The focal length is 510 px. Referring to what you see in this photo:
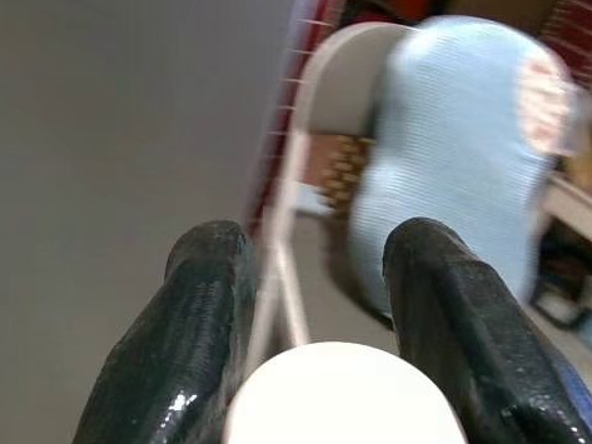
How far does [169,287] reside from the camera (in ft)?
0.234

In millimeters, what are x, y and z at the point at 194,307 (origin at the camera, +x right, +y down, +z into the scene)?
(-13, 11, 66)

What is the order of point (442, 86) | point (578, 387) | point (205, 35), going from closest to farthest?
point (578, 387), point (205, 35), point (442, 86)

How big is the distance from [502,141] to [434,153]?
111 millimetres

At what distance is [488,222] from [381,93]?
0.803 feet

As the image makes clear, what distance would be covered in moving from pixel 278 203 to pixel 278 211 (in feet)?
0.044

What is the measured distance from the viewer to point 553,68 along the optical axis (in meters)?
0.767

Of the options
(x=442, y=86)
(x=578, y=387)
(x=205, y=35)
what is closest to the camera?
(x=578, y=387)

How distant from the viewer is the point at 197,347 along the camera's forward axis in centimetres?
6.1

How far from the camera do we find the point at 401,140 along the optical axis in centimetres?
71.6

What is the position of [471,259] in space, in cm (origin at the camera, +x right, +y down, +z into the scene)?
(2.7, 0.6, 7.9)

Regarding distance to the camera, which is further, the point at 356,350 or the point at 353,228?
the point at 353,228

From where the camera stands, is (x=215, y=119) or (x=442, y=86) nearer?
(x=215, y=119)

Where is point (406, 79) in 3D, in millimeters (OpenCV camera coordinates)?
(154, -200, 709)

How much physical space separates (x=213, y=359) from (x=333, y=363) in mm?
15

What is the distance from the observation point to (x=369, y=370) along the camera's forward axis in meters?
0.065

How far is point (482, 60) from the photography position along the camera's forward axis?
2.376ft

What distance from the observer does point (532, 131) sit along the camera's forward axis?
0.763 meters

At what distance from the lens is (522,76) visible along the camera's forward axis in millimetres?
748

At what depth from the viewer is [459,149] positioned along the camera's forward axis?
72.8 cm

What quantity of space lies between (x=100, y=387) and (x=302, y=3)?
0.255 m

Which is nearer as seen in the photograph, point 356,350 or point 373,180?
point 356,350

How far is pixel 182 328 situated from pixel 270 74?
236mm
